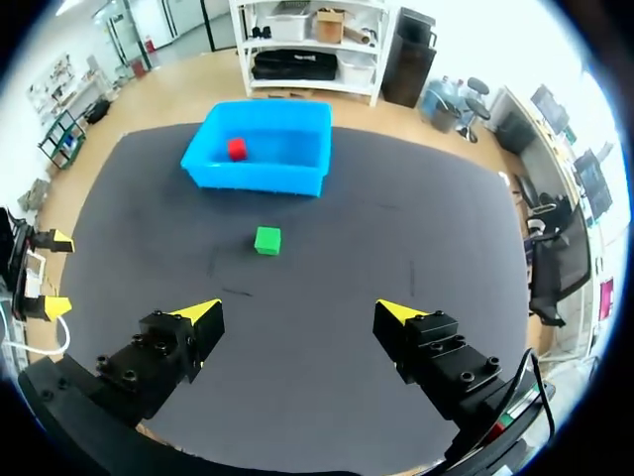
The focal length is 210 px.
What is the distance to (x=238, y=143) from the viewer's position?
1.108 feet

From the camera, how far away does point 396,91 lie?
1450 mm

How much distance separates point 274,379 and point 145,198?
0.401m

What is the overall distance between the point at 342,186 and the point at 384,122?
4.816ft

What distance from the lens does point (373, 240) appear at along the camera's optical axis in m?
0.309

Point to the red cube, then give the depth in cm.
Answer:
[237,149], 33.4 cm

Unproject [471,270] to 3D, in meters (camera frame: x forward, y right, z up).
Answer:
(0.288, 0.298, -0.071)

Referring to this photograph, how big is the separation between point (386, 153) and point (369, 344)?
0.346 m

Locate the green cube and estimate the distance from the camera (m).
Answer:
[266,241], 0.276 m

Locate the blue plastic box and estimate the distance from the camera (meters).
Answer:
[261,178], 0.300 meters

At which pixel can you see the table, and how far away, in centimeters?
(415, 228), 31.7 centimeters

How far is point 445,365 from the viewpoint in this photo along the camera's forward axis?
5.1 cm

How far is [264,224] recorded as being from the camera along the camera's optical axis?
316mm

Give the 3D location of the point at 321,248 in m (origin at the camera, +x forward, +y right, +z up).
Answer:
(0.303, 0.022, -0.025)

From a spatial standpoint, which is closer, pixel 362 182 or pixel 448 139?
pixel 362 182

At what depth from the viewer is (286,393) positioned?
22.2cm

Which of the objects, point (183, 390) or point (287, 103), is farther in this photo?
point (287, 103)

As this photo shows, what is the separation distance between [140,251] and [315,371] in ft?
1.147

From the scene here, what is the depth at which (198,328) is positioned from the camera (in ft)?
0.259

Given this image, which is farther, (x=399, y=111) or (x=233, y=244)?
(x=399, y=111)

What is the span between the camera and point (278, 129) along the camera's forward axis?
386 mm
